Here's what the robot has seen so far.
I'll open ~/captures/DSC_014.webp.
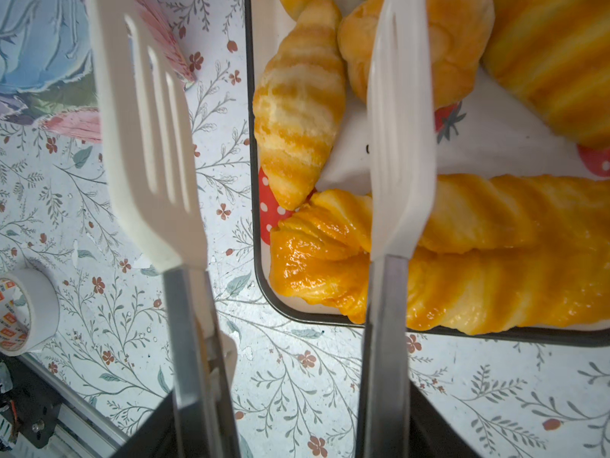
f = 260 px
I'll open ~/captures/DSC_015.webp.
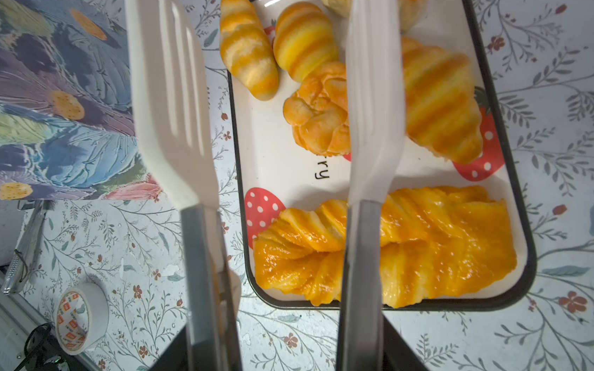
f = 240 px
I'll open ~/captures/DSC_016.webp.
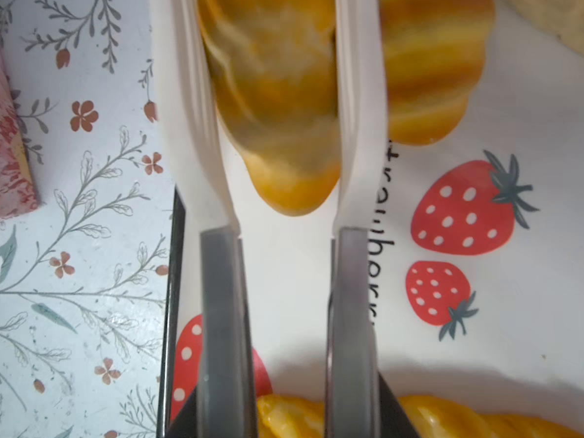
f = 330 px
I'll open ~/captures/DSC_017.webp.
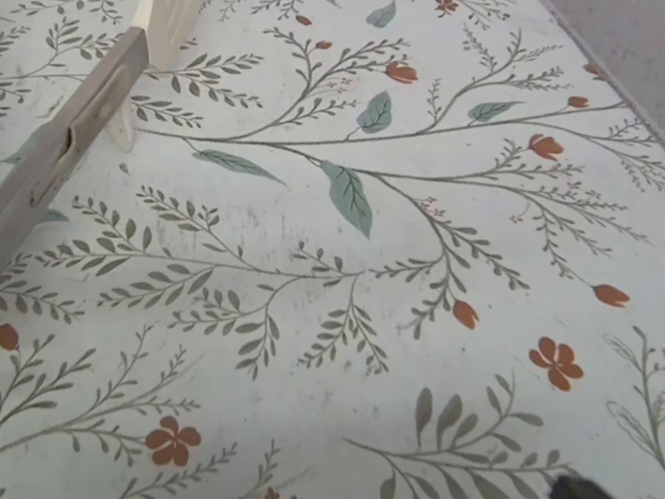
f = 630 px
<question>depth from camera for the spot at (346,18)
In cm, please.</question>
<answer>34 centimetres.</answer>
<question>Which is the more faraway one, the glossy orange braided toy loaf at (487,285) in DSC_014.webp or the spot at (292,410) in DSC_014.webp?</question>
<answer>The spot at (292,410) in DSC_014.webp.</answer>
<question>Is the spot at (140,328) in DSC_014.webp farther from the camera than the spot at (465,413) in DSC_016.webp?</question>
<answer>Yes.</answer>
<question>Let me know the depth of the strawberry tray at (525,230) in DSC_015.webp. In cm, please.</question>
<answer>20 centimetres.</answer>
